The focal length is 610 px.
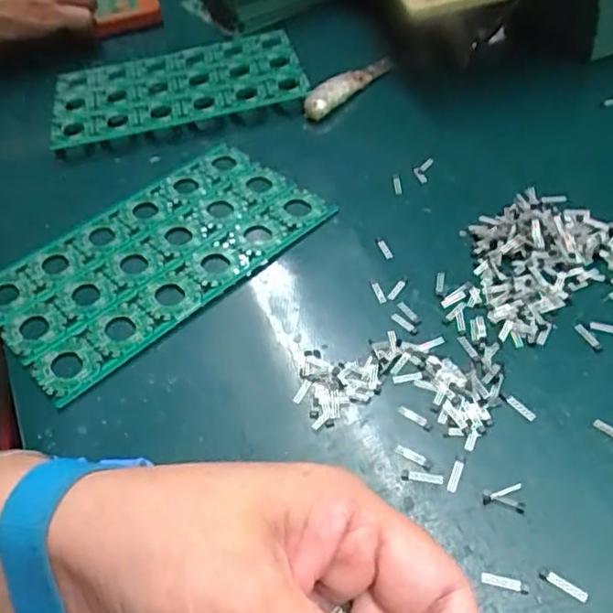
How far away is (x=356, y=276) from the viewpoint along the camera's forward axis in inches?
14.25

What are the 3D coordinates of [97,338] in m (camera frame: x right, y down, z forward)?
(-0.118, 0.018, 0.346)

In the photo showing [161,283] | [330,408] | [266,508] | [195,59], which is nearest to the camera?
[266,508]

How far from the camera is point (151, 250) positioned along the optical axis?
1.290 feet

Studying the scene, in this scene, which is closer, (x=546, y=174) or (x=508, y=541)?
(x=508, y=541)

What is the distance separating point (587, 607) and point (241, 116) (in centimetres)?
41.7

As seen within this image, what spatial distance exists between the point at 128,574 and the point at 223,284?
0.224 m

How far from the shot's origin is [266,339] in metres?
0.332

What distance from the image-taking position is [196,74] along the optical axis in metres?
0.550

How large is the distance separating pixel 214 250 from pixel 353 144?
0.164 meters

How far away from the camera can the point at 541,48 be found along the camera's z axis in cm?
52.5

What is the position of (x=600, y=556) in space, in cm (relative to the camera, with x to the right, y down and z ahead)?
(11.5, 9.8, 24.1)

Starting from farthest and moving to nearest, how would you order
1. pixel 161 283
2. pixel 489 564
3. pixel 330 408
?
pixel 161 283 → pixel 330 408 → pixel 489 564

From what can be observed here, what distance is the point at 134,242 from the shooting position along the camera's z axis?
402 mm

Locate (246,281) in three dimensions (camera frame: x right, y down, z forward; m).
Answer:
(-0.036, -0.015, 0.370)

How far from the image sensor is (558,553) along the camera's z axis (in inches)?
9.59

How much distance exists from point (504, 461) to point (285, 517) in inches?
5.37

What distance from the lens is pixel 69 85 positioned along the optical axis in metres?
0.565

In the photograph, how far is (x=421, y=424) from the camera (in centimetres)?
28.9

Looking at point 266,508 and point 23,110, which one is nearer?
point 266,508

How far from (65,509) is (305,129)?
0.379m

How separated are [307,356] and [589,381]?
13.8cm
